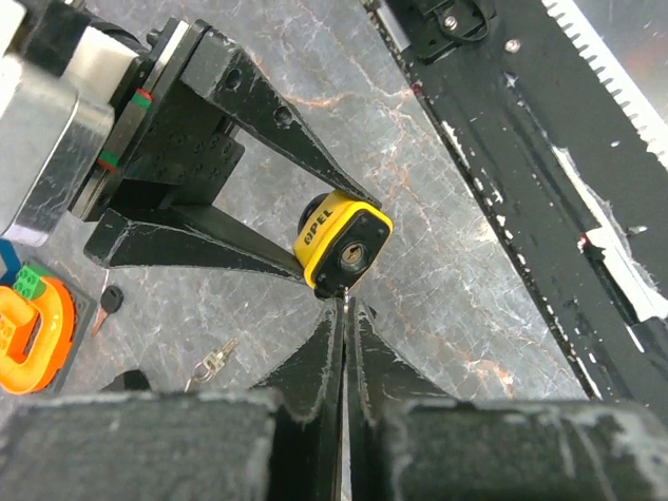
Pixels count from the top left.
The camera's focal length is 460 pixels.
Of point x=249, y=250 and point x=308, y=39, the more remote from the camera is point x=308, y=39.
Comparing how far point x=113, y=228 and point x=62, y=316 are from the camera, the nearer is point x=113, y=228.
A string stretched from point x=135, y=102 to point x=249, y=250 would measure eight centimetres.
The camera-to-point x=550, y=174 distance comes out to thirty-three centimetres.
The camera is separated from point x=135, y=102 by sixteen centimetres.
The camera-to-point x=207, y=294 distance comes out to forty-five centimetres.
